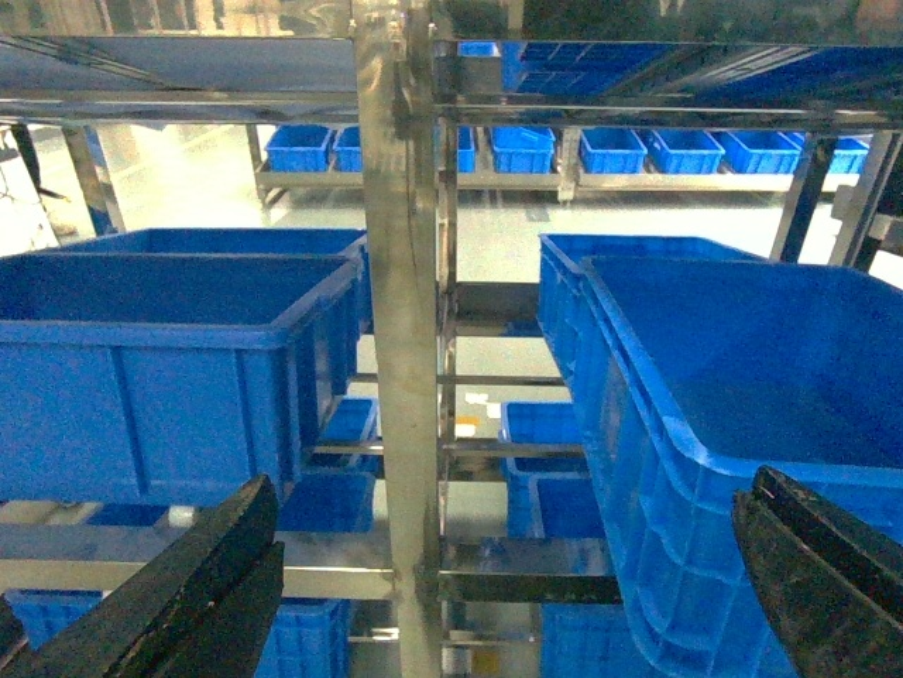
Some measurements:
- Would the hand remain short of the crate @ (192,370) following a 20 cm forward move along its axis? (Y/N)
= Y.
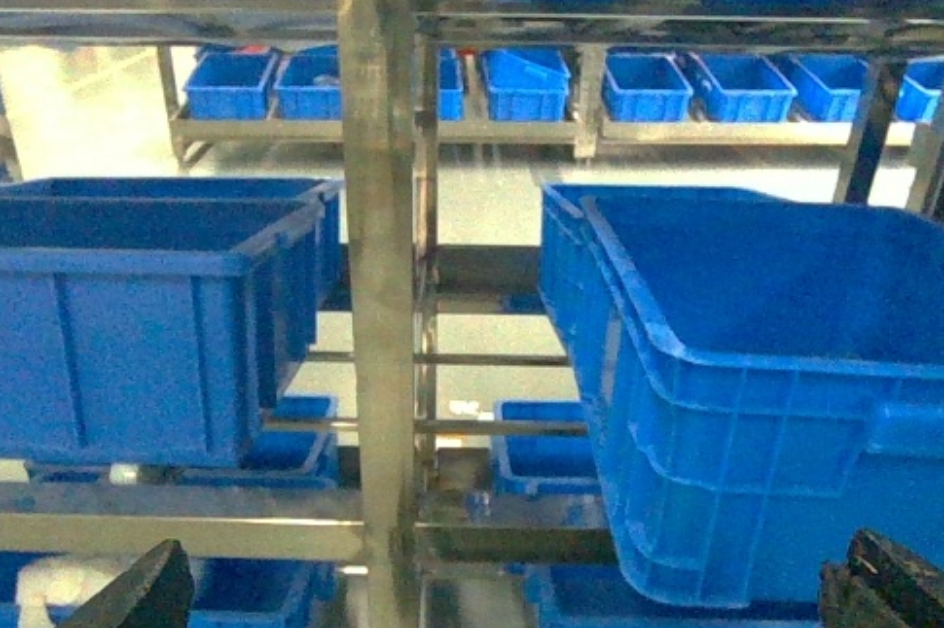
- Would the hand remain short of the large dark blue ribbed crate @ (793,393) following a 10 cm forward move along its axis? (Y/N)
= Y.
